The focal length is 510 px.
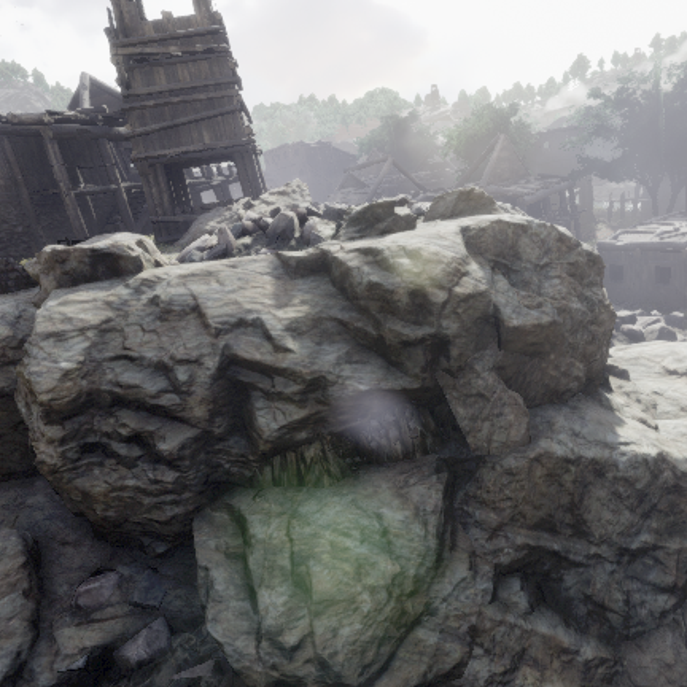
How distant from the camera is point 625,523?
7.62 meters

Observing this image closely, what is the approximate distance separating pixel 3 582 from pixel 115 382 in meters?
3.45

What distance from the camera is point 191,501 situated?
8.38 meters

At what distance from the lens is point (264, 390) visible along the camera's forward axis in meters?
8.15

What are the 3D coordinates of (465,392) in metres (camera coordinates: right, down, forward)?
(2.02, 0.79, 8.21)

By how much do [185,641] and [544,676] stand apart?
5177mm

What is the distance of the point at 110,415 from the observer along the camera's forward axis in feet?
28.2

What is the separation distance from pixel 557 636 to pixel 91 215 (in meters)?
23.6

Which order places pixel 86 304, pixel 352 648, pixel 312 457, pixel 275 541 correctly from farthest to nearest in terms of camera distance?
pixel 86 304, pixel 312 457, pixel 275 541, pixel 352 648

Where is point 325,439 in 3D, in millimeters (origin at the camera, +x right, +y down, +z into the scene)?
(-255, 1520, 8211)

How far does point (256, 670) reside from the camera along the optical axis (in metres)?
6.44

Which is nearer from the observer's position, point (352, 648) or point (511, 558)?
point (352, 648)

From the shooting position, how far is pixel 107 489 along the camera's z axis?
8.40 m

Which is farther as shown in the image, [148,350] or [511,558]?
[148,350]

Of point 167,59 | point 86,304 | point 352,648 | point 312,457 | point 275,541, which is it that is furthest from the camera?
point 167,59

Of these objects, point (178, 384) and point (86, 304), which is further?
point (86, 304)

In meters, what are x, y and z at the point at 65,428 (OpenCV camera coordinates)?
(-4.25, 1.30, 8.45)

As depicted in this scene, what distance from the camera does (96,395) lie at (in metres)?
8.59

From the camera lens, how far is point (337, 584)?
6580 mm

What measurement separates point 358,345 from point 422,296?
1404 millimetres

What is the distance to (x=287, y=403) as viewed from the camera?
8.04 m

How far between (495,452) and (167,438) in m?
5.12

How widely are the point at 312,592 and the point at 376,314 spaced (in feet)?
13.5
